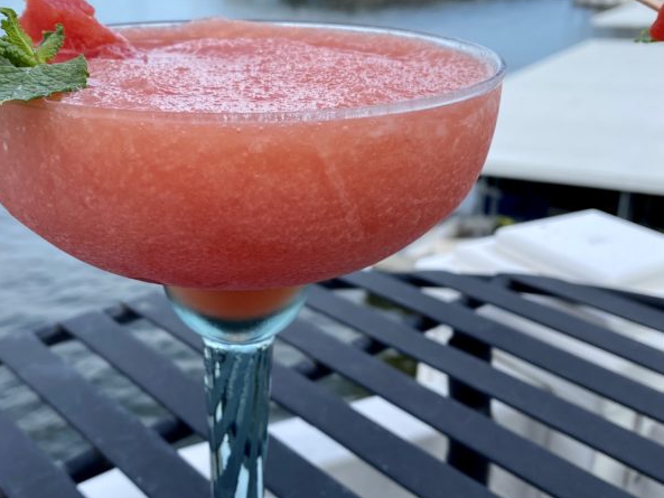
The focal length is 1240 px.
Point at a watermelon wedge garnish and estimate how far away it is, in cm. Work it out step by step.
Pixel: (69, 21)
Edge pixels: (27, 0), (124, 47)
Size in the image = √((124 - 27)² + (47 - 0)²) = 108 px
Physical size ≈ 2.8 cm
Depth = focal length · physical size / size in the image = 1240 · 2.8 / 108 = 32.1 cm
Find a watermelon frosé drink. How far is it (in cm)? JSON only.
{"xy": [240, 263], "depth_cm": 29.9}
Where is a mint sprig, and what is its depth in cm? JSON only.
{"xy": [6, 56], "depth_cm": 28.7}
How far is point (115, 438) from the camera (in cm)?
41.4
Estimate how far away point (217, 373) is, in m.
0.36
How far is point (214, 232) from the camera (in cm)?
29.0
